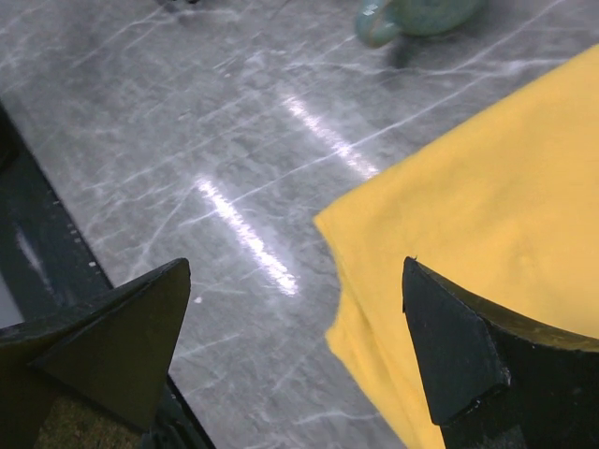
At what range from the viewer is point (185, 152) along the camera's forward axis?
40.7 cm

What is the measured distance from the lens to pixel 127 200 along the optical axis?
0.422 meters

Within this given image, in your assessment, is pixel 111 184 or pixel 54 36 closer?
pixel 111 184

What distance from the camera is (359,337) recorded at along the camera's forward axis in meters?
0.295

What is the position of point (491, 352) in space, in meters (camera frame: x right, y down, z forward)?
(0.038, 0.027, 0.075)

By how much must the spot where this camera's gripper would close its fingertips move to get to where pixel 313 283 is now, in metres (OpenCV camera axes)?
(0.011, 0.038, 0.188)

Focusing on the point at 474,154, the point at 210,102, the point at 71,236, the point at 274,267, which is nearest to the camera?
the point at 474,154

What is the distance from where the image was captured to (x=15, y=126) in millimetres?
506

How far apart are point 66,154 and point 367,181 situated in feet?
1.288

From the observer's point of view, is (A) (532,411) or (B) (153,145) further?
(B) (153,145)

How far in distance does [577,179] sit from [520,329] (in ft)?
0.783

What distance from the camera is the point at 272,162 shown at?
0.371 m

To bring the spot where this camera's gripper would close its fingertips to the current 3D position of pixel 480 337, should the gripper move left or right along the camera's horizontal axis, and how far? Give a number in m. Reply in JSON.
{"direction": "right", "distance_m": 0.043}

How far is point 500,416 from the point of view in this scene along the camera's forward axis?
72 mm

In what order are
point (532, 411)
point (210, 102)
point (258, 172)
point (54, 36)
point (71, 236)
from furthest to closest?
point (54, 36)
point (71, 236)
point (210, 102)
point (258, 172)
point (532, 411)

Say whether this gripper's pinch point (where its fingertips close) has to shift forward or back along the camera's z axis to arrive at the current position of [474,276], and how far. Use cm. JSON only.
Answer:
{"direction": "forward", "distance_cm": 12.5}

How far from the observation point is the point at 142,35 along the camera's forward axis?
458 mm

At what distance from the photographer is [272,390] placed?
0.333 meters

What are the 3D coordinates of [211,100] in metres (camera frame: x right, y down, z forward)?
(-0.105, -0.136, 0.407)

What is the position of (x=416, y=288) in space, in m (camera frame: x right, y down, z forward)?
(0.038, 0.023, 0.127)

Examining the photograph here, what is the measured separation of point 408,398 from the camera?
0.275 m

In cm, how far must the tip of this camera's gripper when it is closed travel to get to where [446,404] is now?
7.3

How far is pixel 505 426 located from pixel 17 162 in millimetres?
609

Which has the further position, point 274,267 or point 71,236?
point 71,236

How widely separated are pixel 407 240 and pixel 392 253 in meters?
0.015

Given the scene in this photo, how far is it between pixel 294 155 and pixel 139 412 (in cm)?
28.8

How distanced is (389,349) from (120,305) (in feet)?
0.758
